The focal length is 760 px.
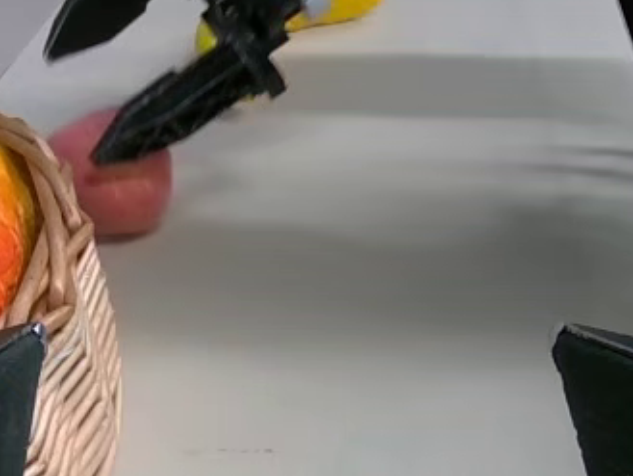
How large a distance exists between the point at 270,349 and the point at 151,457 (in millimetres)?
66

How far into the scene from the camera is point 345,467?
0.26 metres

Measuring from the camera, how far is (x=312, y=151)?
1.351 ft

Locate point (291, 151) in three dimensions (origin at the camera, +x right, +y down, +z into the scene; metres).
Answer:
(-0.014, -0.046, 0.412)

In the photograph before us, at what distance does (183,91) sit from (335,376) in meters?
0.13

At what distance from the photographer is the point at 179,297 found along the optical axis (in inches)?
12.89

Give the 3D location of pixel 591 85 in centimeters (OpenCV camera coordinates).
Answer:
(15.4, -8.5, 45.4)

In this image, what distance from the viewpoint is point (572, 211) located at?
0.37 metres

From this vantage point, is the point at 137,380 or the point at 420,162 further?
the point at 420,162

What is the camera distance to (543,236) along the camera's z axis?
0.36 meters

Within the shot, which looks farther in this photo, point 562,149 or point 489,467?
point 562,149

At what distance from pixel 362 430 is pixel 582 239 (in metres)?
0.14

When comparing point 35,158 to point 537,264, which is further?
point 537,264

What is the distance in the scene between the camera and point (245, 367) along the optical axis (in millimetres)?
298

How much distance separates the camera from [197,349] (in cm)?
30.5

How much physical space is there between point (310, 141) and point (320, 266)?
101 mm

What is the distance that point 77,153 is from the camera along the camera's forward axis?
1.100 feet
